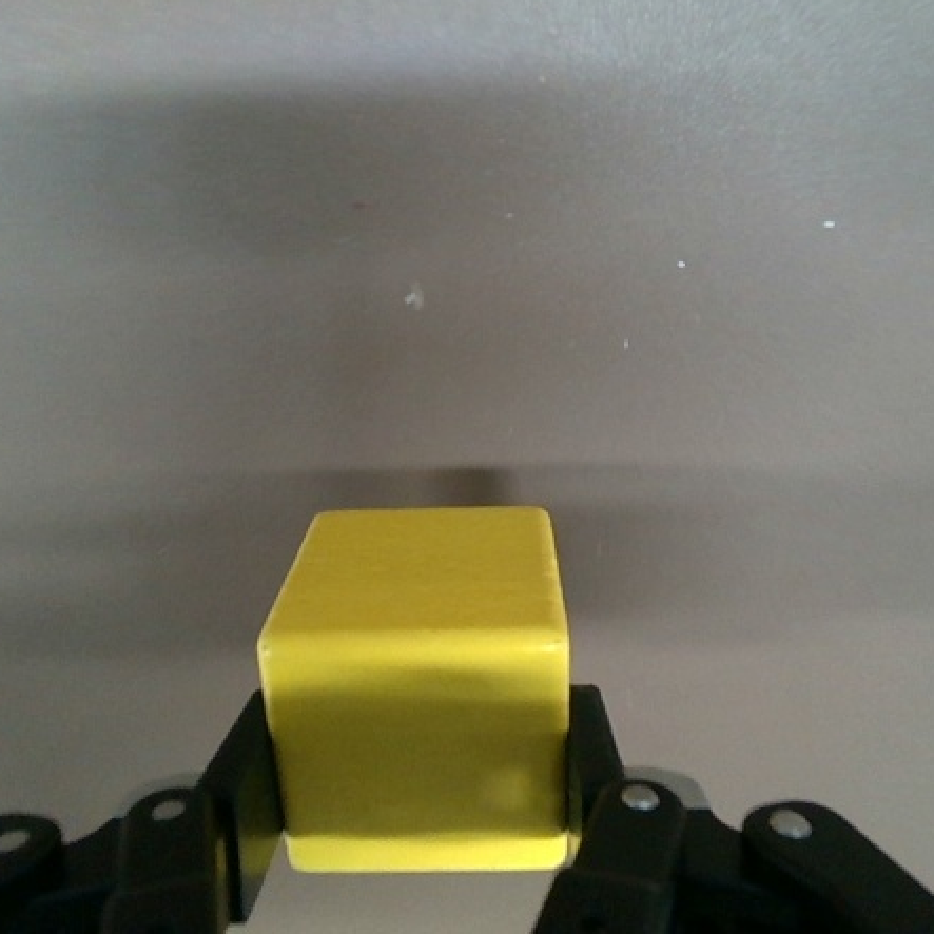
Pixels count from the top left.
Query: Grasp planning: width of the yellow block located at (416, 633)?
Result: About 5.0 cm.
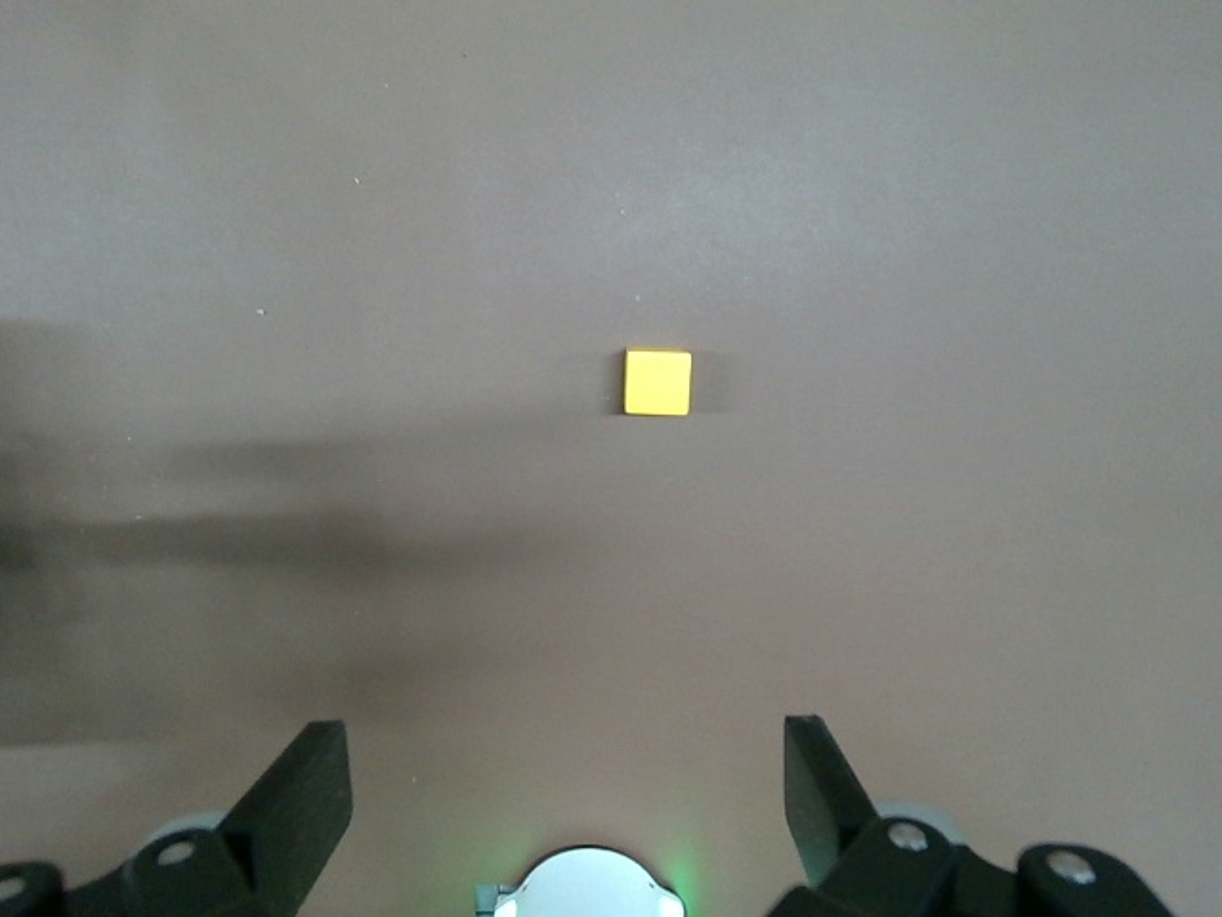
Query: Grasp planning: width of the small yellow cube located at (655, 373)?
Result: About 5.2 cm.
